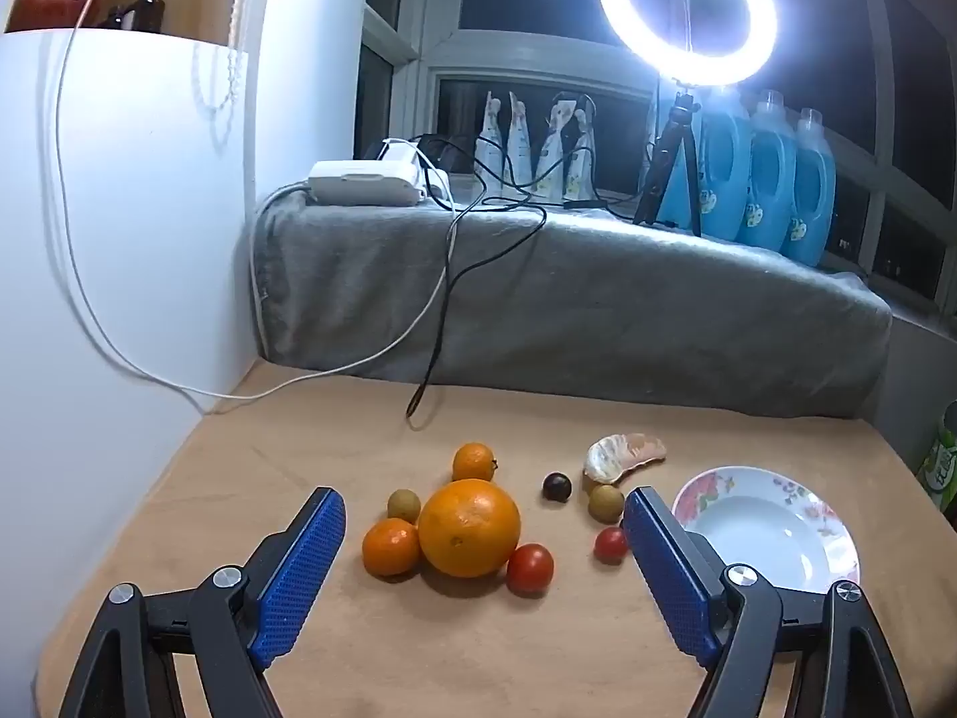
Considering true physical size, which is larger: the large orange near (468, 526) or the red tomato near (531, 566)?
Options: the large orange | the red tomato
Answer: the large orange
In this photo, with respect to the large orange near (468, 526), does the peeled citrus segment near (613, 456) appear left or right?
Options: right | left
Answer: right
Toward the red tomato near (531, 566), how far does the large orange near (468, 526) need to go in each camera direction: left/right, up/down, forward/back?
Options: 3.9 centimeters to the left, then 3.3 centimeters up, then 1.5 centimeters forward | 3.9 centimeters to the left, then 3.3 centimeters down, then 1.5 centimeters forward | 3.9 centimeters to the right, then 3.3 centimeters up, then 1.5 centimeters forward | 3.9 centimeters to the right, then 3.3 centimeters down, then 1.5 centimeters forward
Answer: 3.9 centimeters to the right, then 3.3 centimeters down, then 1.5 centimeters forward
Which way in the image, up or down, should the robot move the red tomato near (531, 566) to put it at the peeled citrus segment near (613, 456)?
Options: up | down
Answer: up
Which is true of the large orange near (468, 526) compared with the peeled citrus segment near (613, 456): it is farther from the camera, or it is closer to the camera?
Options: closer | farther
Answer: closer
